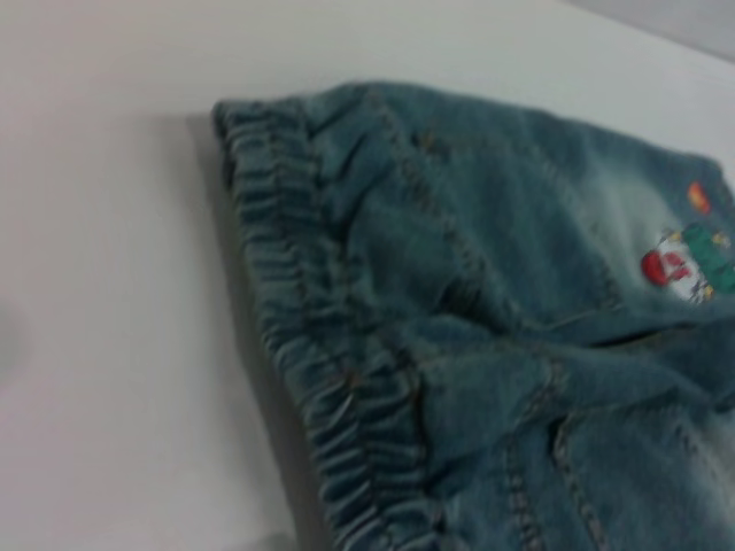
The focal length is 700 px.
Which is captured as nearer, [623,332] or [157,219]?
[157,219]

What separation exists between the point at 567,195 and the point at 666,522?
18.3 centimetres

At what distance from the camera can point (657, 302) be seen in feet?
1.349

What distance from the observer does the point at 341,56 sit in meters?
0.363

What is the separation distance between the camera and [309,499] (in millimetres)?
240

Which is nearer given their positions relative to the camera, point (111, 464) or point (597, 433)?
point (111, 464)

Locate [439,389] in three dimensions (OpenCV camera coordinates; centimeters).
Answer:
(2.7, 3.8, 24.0)

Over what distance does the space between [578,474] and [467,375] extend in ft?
0.282

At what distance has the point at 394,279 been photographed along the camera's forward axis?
27.6 cm

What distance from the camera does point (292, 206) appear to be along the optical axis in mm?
275

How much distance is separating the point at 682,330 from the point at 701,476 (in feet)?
0.243

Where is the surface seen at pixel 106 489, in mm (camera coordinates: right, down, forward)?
(-73, 61, 205)

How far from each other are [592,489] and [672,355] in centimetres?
9.1

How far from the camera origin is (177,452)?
22.2 cm

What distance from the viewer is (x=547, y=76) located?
1.586 ft

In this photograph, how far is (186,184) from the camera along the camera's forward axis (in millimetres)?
272

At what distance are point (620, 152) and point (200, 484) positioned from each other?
1.198 ft

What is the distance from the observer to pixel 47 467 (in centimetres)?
19.9

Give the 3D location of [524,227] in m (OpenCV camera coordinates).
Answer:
(0.087, -0.027, 0.368)

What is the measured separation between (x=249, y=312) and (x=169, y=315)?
1.23 inches
